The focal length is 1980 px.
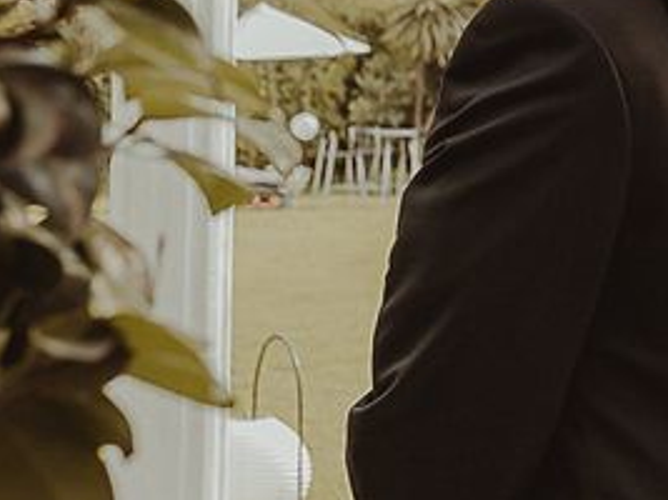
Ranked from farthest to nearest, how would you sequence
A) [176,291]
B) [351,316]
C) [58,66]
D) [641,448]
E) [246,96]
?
[351,316]
[176,291]
[641,448]
[246,96]
[58,66]

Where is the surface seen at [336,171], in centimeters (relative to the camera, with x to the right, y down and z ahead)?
(1, -44, 1117)

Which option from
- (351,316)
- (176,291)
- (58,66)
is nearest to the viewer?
(58,66)

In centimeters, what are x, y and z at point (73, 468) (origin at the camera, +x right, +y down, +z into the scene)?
(-7, 6, 52)

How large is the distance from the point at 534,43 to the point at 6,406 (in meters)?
1.02

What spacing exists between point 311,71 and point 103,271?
10.4 meters

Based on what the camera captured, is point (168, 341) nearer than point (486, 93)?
Yes

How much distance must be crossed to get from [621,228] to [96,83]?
902 mm

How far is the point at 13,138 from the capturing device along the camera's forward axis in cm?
47

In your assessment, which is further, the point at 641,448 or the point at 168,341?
the point at 641,448

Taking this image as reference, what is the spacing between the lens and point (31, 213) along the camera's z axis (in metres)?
0.57

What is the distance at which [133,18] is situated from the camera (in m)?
0.51

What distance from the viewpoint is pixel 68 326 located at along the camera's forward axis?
1.61ft

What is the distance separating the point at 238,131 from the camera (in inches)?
25.1

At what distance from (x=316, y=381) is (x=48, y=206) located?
831cm

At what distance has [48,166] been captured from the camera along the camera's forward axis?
0.47m

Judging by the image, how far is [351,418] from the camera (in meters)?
1.53

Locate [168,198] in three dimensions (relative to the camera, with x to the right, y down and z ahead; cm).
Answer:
(-21, -7, 255)

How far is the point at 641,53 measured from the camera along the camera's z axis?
1.47m

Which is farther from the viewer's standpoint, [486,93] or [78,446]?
[486,93]

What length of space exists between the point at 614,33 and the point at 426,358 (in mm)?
279

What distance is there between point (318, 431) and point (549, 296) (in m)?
6.82

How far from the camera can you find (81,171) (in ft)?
1.56
